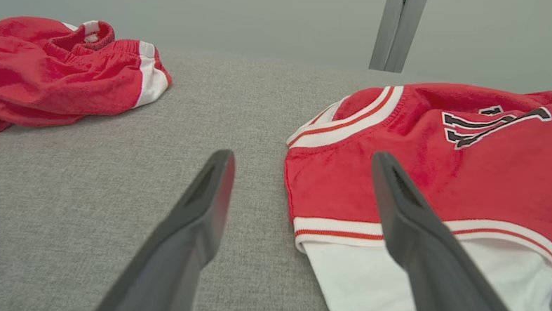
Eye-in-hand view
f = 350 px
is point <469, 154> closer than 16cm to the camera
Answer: No
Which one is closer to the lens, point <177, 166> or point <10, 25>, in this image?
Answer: Point <177, 166>
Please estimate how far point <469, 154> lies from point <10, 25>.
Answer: 46.8cm
